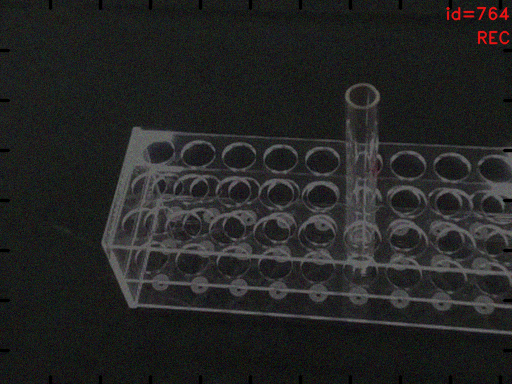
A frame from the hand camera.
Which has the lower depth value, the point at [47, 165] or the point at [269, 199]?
The point at [269, 199]

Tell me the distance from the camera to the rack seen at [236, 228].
17.1 inches

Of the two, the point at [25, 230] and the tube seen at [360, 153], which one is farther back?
The point at [25, 230]

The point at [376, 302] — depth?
17.9 inches

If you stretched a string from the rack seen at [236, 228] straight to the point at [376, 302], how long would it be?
3.7 inches

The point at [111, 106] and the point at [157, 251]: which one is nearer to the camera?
The point at [157, 251]

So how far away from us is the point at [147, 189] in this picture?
17.1 inches

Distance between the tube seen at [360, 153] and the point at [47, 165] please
9.7 inches

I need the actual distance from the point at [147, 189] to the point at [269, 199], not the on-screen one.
2.7 inches

